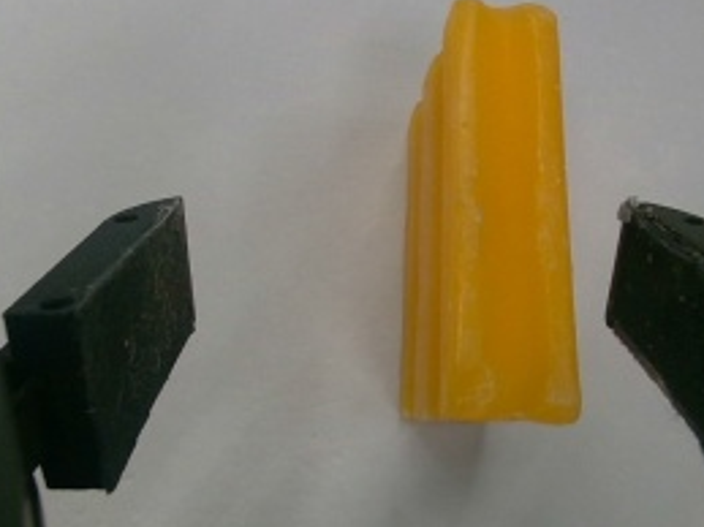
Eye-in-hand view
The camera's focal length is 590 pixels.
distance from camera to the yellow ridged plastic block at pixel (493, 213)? 0.135 m.
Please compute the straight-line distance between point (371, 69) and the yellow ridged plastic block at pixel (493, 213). 0.110 m.
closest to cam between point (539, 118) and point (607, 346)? Point (539, 118).
